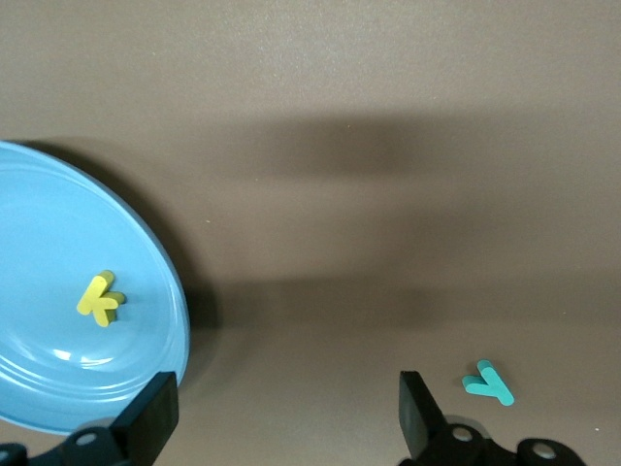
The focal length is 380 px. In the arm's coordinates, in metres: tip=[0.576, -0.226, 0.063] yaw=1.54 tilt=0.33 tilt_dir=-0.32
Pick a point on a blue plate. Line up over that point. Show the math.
Blue plate: pixel (57, 389)
Going straight down, the gripper lands at: (306, 295)
Offset right in the picture ≈ -0.176 m
Offset up in the picture ≈ -0.075 m
Picture right, in the arm's axes = (cos(yaw), sin(yaw)) = (cos(1.54), sin(1.54)) = (0.031, 1.000)
Picture up, in the arm's axes = (-sin(yaw), cos(yaw)) = (-1.000, 0.031)
Move = offset right × picture right + offset up × picture up = -0.176 × (0.031, 1.000) + (-0.075) × (-1.000, 0.031) = (0.070, -0.178) m
Goal = tip + move = (0.576, -0.226) + (0.070, -0.178) = (0.646, -0.404) m
Distance to move = √(0.070² + (-0.178)²) = 0.191 m
Lined up to begin with (within 0.02 m)? 0.191 ≥ 0.02, so no
